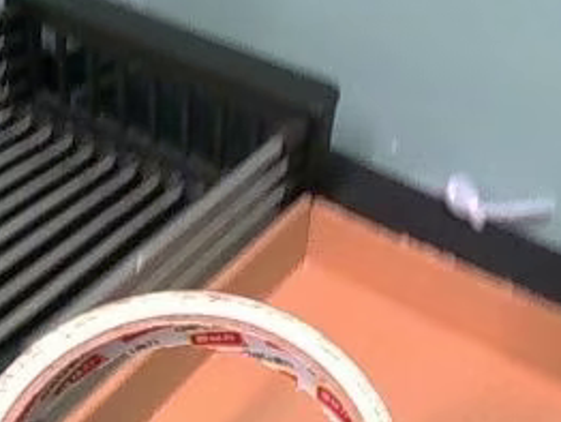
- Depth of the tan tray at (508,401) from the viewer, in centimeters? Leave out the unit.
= 39.2
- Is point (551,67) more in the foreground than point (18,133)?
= Yes
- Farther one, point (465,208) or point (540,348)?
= point (465,208)
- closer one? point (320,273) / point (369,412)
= point (369,412)
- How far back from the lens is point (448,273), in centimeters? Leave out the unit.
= 41.3
